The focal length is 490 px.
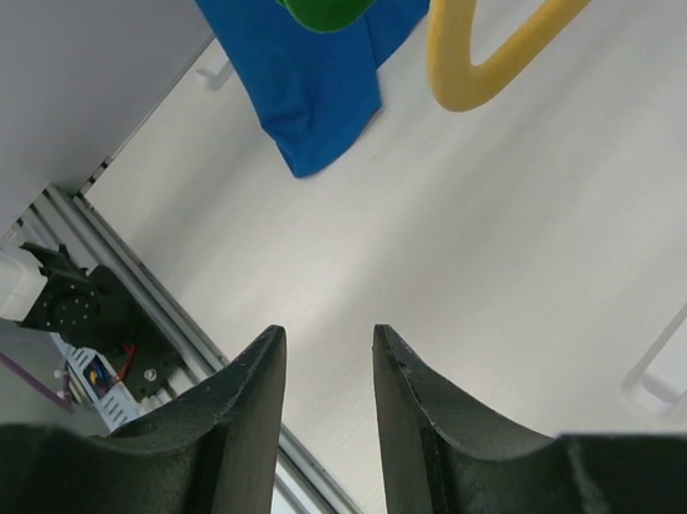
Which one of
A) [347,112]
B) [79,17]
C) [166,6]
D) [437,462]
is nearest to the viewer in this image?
[437,462]

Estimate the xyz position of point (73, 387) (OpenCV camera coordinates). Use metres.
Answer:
(-0.335, 0.162, 0.593)

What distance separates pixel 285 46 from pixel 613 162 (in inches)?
13.60

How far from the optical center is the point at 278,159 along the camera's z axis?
23.42 inches

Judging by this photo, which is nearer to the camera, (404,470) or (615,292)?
(404,470)

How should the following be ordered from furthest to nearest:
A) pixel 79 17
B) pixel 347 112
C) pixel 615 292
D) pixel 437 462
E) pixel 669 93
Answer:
pixel 79 17 > pixel 347 112 > pixel 669 93 > pixel 615 292 > pixel 437 462

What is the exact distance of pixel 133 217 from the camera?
2.150 feet

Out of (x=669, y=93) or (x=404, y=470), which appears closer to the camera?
(x=404, y=470)

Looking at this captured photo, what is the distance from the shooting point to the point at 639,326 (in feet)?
1.29

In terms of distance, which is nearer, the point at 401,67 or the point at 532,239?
the point at 532,239

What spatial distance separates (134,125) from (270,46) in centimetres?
32.7

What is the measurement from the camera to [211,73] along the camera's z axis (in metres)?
0.67

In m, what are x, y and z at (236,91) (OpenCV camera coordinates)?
(-0.146, -0.226, 0.663)

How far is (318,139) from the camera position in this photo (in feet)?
1.86

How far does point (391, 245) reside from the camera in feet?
1.64

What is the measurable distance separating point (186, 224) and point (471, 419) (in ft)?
1.91

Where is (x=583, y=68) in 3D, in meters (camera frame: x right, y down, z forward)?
(0.241, -0.190, 0.489)

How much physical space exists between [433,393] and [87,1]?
760mm

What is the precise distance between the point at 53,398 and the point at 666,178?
711mm

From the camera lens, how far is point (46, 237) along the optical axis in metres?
0.70

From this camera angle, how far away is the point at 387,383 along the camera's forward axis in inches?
4.35

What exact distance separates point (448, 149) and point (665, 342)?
0.878 feet

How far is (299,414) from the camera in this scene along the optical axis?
0.48m
